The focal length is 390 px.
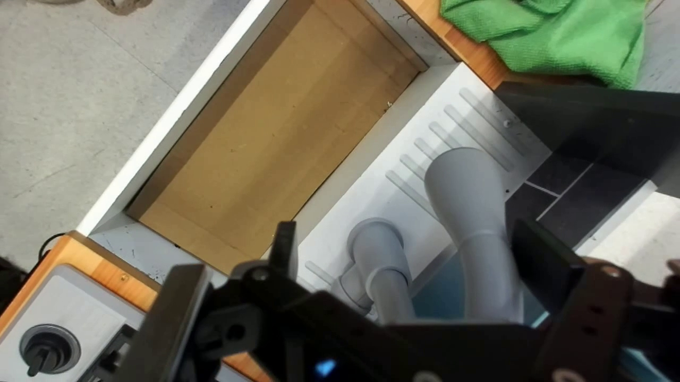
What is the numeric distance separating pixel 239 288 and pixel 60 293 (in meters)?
0.295

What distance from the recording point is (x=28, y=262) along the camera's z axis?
88.7 centimetres

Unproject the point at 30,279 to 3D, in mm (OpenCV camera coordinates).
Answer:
(-264, 76, 333)

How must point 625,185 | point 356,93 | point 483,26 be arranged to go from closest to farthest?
point 625,185
point 483,26
point 356,93

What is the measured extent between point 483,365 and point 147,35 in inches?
35.52

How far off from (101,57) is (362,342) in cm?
92.1

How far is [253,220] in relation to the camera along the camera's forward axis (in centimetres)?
43.1

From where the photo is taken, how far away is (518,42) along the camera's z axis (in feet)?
0.976

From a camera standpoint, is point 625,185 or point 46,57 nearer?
point 625,185

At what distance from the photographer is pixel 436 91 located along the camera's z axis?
324 mm

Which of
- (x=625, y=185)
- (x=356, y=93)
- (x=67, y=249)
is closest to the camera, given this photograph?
(x=625, y=185)

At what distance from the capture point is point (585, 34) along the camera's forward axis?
0.934 ft

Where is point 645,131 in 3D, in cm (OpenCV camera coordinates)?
(16.1, -3.1, 20.5)

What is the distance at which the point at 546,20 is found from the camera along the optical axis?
0.968 feet

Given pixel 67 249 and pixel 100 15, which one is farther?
pixel 100 15

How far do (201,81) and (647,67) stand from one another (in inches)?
12.94

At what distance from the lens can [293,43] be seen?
38.4 centimetres

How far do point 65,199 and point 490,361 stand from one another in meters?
1.005

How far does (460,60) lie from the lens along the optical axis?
32.3cm

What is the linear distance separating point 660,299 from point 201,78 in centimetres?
31.3

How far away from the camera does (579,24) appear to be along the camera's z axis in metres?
0.286

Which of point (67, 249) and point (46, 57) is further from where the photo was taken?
point (46, 57)

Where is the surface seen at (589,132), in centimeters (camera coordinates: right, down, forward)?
(16.4, -3.8, 25.5)
